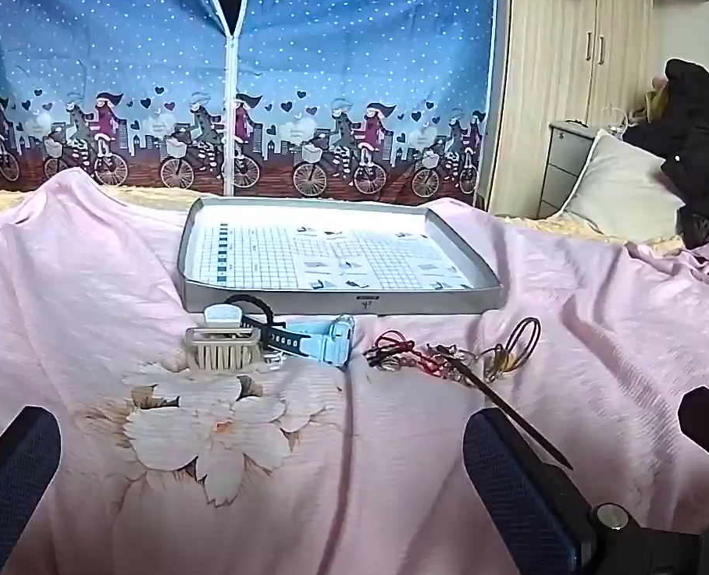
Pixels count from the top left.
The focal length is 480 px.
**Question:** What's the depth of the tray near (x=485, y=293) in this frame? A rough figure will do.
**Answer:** 52 cm.

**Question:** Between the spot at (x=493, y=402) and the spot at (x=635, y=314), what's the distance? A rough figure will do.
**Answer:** 32 cm.

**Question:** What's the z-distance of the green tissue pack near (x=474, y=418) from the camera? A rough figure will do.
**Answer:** No green tissue pack in view, so I can't say.

